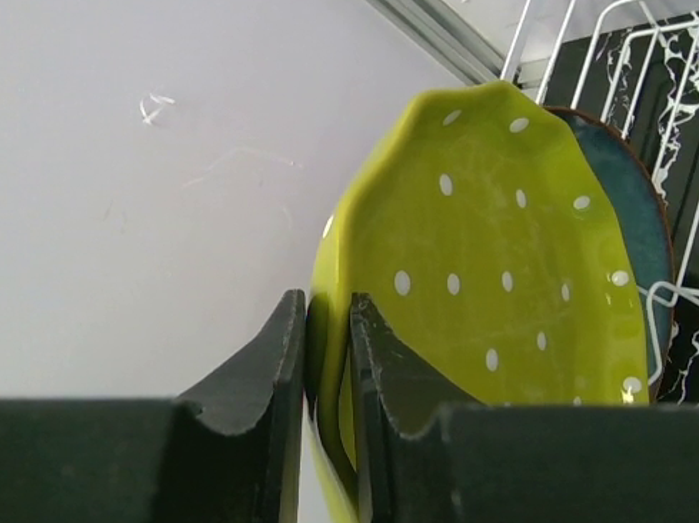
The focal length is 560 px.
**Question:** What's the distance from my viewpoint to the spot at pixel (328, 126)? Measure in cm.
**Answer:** 45 centimeters

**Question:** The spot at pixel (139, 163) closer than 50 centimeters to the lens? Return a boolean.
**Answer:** true

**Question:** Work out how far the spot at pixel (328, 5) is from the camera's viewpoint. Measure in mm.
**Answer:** 439 millimeters

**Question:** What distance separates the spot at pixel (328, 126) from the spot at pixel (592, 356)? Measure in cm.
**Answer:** 29 centimeters

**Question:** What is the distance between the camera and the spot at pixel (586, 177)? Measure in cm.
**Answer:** 24 centimeters

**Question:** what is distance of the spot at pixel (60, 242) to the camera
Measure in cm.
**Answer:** 34 centimeters

